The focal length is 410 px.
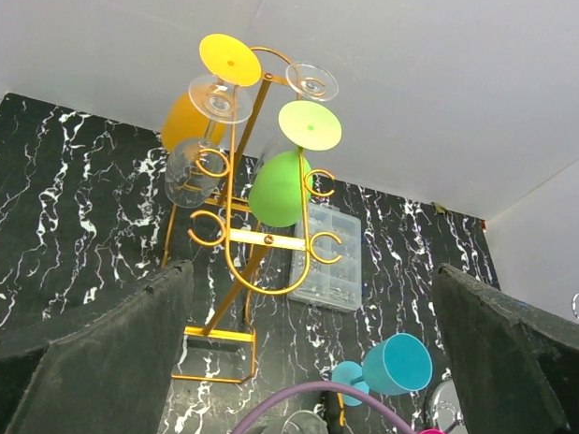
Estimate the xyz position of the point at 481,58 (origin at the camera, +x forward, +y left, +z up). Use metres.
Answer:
(0.683, -0.335, 0.276)

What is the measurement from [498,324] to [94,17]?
710 millimetres

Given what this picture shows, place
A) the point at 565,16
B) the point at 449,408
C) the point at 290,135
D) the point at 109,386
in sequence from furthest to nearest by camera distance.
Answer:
the point at 449,408 > the point at 565,16 > the point at 290,135 > the point at 109,386

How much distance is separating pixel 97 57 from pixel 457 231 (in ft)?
2.881

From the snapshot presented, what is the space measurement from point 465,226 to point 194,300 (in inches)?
29.09

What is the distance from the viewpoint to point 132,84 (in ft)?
2.390

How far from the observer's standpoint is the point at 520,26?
632 millimetres

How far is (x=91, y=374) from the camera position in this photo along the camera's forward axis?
86mm

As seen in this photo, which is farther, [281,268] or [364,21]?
[281,268]

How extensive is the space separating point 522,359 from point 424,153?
86.4 cm

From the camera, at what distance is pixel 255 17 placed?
631 mm

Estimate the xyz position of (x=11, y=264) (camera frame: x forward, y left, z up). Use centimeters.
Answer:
(59.1, 39.0, -6.7)

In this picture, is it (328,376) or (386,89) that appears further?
(386,89)

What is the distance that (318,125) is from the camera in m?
0.471

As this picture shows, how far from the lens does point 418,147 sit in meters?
0.870

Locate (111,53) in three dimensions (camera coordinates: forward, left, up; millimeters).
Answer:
(677, 287, 265)

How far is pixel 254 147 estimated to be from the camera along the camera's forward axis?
85.9 centimetres

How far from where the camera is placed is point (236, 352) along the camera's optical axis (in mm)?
647

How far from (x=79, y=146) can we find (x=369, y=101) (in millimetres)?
527

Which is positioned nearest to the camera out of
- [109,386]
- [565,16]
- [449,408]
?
[109,386]

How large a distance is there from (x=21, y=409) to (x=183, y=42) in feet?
2.245

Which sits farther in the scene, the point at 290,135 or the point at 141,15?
the point at 141,15

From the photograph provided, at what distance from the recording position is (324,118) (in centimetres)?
47.9
